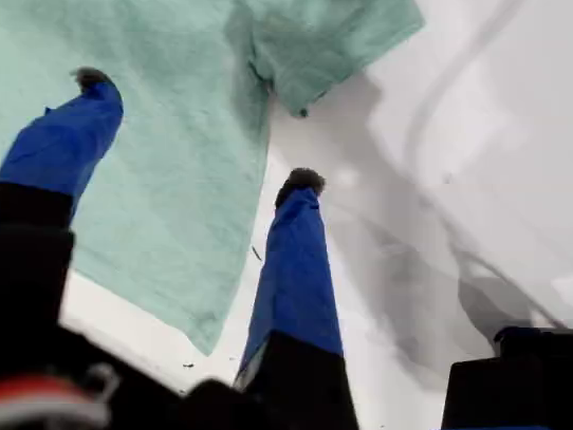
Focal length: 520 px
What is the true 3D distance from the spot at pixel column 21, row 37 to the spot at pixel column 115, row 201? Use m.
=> About 0.124 m
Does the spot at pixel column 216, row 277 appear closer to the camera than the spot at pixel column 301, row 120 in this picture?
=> No
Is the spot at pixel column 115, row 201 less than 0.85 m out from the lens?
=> Yes
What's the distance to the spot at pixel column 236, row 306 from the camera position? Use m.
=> About 0.348 m
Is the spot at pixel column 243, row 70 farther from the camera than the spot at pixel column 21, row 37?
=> No
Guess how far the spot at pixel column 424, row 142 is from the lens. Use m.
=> About 0.265 m
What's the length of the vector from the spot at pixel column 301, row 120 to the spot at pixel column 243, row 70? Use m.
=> About 0.044 m
